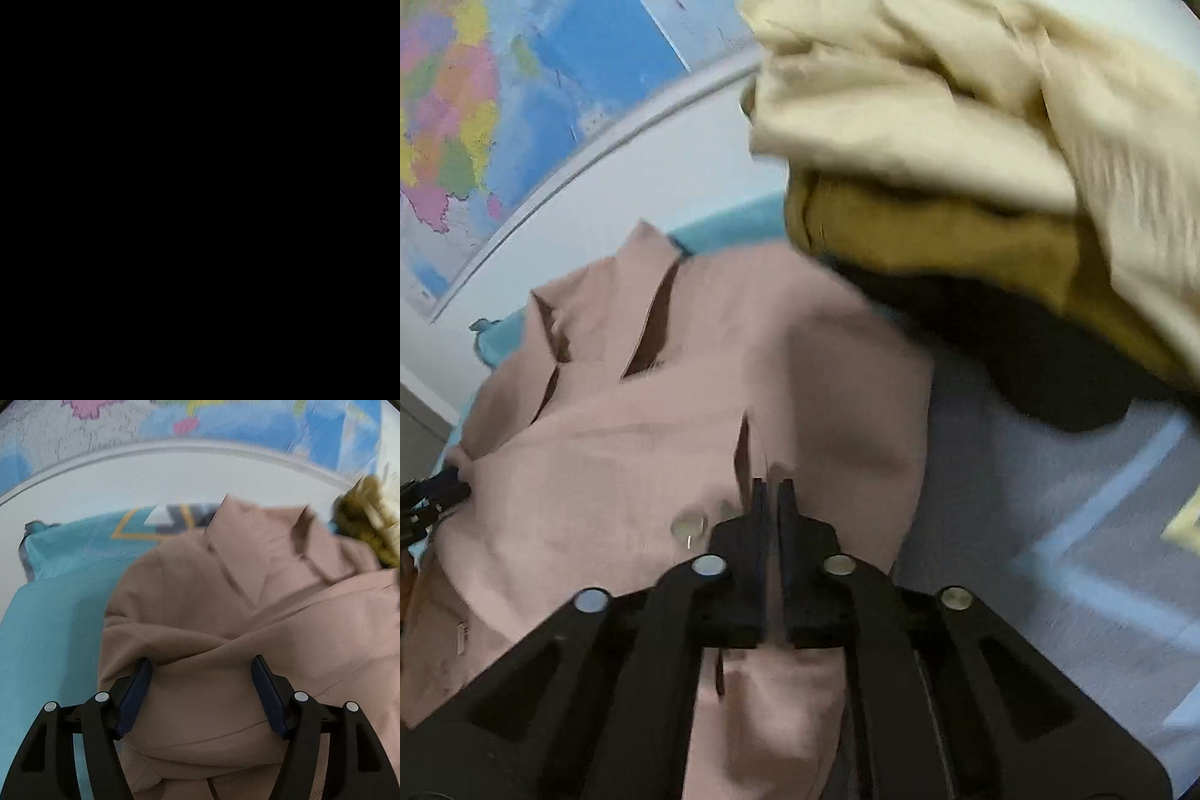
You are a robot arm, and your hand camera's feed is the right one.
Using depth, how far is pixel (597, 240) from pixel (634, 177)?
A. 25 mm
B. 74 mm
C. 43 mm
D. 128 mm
B.
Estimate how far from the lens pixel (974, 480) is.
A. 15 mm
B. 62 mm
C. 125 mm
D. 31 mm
C.
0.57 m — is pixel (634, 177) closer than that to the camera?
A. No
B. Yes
B.
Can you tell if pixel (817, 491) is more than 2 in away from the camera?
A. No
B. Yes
B.
